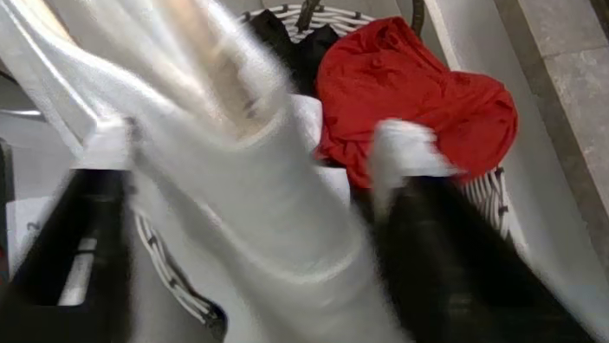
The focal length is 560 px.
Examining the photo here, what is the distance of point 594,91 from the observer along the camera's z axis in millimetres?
722

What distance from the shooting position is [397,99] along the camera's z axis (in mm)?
550

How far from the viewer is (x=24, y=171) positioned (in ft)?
1.866

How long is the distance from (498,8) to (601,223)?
11.59 inches

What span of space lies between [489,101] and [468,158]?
0.056 metres

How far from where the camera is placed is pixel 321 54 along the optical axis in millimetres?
624

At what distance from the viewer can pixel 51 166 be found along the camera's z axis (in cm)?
57.7

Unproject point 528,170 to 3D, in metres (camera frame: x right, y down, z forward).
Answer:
(0.297, -0.003, 0.817)

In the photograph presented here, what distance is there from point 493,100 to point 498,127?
0.025 metres

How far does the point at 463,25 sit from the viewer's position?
0.890 m

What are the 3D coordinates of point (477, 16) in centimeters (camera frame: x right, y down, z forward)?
(24.2, -22.3, 84.7)

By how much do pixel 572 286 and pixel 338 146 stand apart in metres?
0.431

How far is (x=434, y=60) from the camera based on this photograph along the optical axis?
61.5 cm

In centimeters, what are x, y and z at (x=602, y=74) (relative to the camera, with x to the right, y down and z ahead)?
(34.9, -11.6, 72.9)

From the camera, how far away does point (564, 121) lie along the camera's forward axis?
2.334ft

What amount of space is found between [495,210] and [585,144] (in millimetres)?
191

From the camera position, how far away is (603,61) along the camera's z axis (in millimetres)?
735

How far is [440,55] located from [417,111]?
1.430 feet
